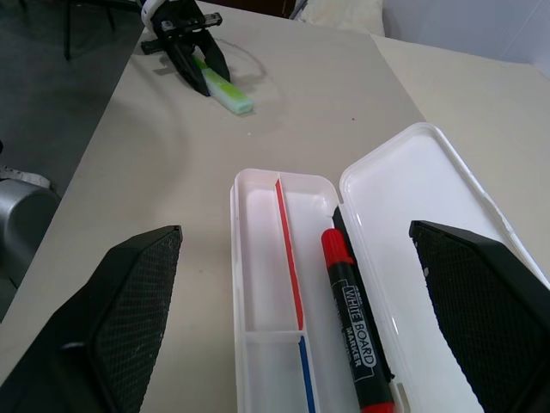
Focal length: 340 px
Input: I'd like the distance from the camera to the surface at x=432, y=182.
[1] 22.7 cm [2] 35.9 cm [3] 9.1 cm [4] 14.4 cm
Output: [1]
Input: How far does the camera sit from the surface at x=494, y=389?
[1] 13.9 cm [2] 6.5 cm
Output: [2]
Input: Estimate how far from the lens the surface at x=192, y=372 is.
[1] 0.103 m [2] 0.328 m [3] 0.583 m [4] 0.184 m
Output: [4]
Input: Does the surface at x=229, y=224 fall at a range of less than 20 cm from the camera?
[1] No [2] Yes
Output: [1]
